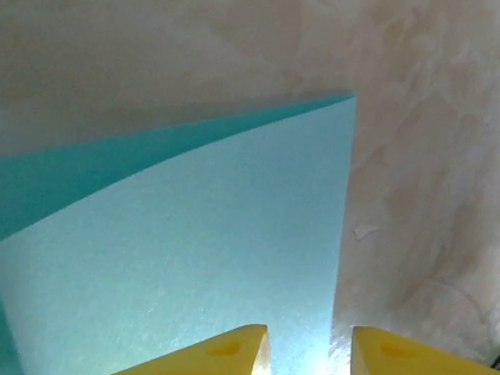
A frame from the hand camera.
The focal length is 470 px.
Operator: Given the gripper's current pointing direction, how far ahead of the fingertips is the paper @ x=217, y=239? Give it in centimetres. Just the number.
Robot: 2.9
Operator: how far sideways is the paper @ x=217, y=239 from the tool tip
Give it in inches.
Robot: left by 0.9
